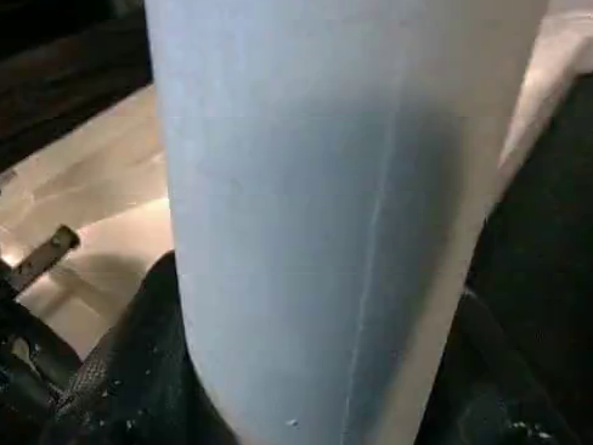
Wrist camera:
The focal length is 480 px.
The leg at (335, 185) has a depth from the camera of 5 cm.
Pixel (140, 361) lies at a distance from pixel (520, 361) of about 5 cm.
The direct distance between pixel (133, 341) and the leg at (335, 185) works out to 4 cm.
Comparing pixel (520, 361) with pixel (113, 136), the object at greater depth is pixel (113, 136).
